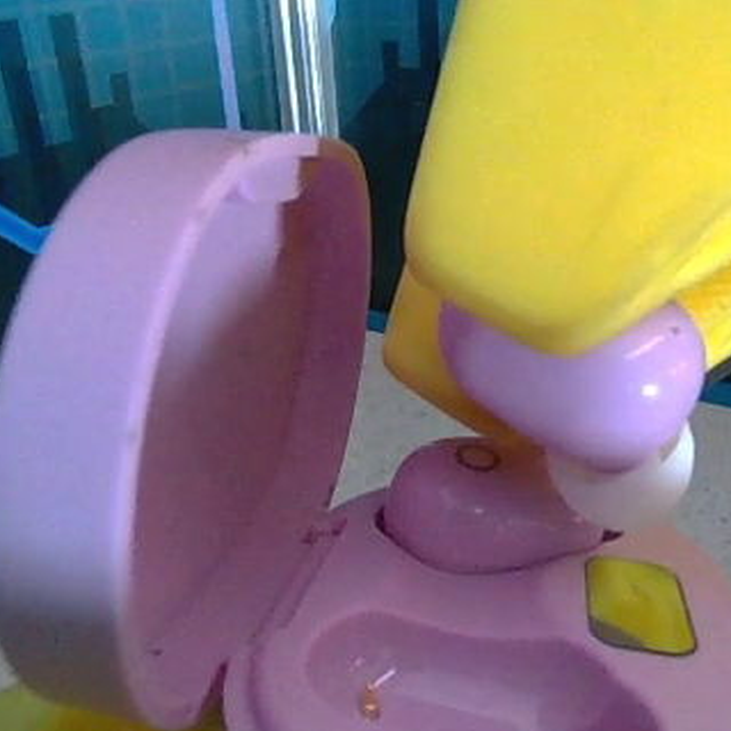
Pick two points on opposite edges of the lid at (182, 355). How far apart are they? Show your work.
Actual size ≈ 3.5 cm
Edges: (101, 709), (234, 132)
Size in pixels = √((234 − 101)² + (709 − 132)²) = 592 px
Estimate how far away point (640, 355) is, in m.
0.062
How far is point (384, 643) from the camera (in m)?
0.064
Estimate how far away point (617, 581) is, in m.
0.074
